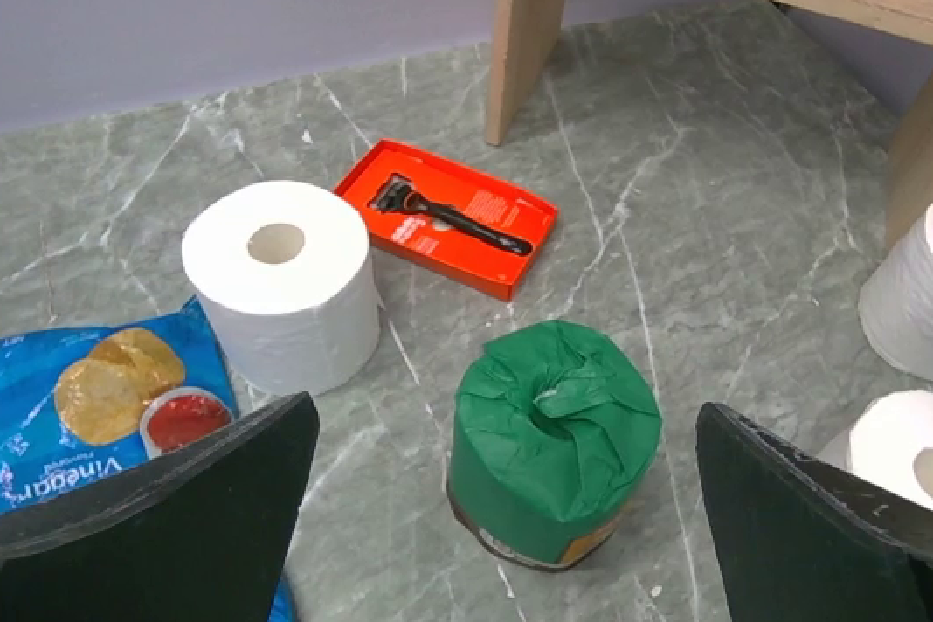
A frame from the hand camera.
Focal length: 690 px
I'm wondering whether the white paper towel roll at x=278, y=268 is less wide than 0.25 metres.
yes

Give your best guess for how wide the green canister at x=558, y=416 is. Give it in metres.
Best guess: 0.106 metres.

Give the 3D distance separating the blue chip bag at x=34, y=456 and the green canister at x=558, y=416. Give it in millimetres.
About 307 millimetres, straight-line.

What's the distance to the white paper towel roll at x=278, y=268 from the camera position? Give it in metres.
I'd estimate 0.413 metres.

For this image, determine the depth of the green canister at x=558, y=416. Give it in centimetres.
36.7 centimetres, roughly.

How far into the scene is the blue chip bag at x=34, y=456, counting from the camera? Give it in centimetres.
I'd estimate 39.4 centimetres.

